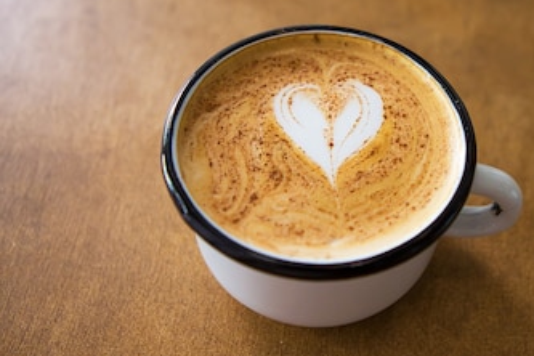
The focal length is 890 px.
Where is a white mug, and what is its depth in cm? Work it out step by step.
Location: (348, 276)
Opposite edges: (194, 228), (518, 212)
Size in pixels = sqrt((518 - 194)**2 + (228 - 212)**2) = 324 px
Physical size ~ 9.8 cm
Depth = focal length * physical size / size in pixels = 890 * 9.8 / 324 = 26.9 cm
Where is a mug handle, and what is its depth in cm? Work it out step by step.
Location: (491, 210)
Opposite edges: (467, 234), (510, 177)
Size in pixels = sqrt((510 - 467)**2 + (234 - 177)**2) = 71 px
Physical size ~ 2.4 cm
Depth = focal length * physical size / size in pixels = 890 * 2.4 / 71 = 30.1 cm
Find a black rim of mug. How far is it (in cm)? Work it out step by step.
Location: (302, 265)
Opposite edges: (164, 165), (469, 185)
Size in pixels = sqrt((469 - 164)**2 + (185 - 165)**2) = 306 px
Physical size ~ 8.9 cm
Depth = focal length * physical size / size in pixels = 890 * 8.9 / 306 = 25.9 cm
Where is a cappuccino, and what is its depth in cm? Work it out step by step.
Location: (319, 145)
Opposite edges: (178, 138), (464, 151)
Size in pixels = sqrt((464 - 178)**2 + (151 - 138)**2) = 286 px
Physical size ~ 9.5 cm
Depth = focal length * physical size / size in pixels = 890 * 9.5 / 286 = 29.6 cm
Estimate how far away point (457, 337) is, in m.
0.299
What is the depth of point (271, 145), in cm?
29.7
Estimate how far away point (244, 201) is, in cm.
27.9
